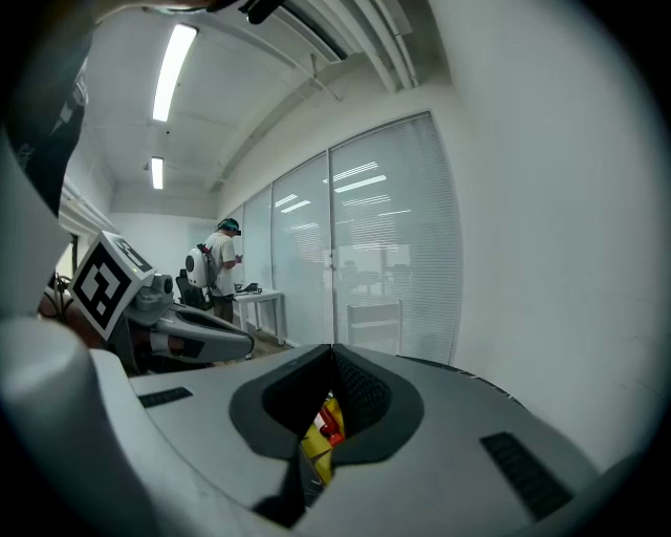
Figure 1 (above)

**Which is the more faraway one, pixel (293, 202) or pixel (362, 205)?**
pixel (293, 202)

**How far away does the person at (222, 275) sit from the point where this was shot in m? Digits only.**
1.51

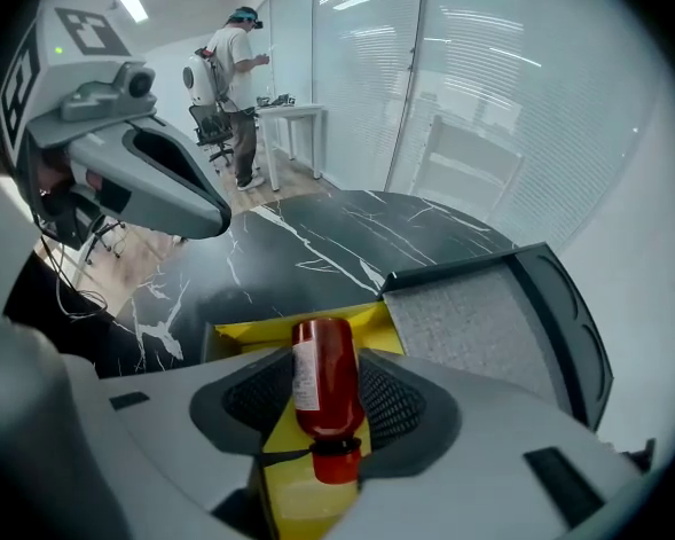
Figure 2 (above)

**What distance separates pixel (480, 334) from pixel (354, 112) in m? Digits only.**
1.57

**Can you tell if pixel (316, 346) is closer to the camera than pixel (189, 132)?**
Yes.

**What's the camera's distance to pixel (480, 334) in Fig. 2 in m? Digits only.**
0.10

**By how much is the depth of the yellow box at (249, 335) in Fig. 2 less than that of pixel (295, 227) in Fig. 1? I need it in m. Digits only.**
1.75

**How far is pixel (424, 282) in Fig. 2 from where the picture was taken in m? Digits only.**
0.12

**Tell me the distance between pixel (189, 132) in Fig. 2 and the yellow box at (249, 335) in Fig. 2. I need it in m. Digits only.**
3.42

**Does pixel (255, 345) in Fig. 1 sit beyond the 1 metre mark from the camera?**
Yes.

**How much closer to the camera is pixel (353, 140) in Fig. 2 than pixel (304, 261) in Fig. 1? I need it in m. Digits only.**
0.58

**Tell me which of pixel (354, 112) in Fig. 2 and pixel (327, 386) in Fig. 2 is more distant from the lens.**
pixel (354, 112) in Fig. 2

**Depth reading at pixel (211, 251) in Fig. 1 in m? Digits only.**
1.44

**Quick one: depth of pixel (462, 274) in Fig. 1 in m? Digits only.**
0.91

